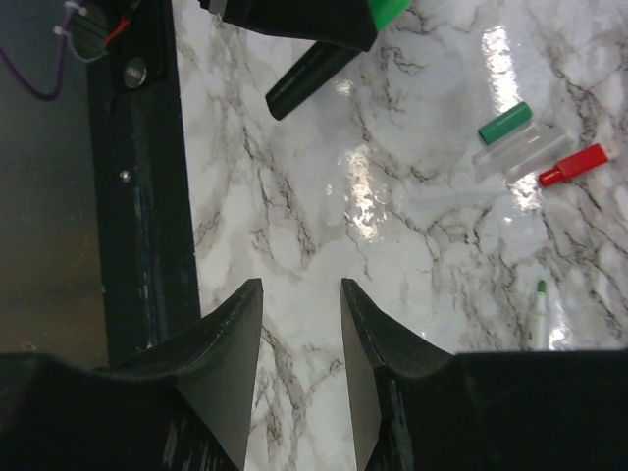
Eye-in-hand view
Aligning the TCP with the green-tipped highlighter near column 324, row 61 requires a shift to the right.
Centering the tool tip on the green cap near column 520, row 113 calls for a sideways translation of five inches right.
Looking down the gripper's axis, the fingertips are behind the green-tipped highlighter near column 324, row 61 by six inches.
For the fingertips to be even with the green cap near column 520, row 113, the arm must advance five inches.
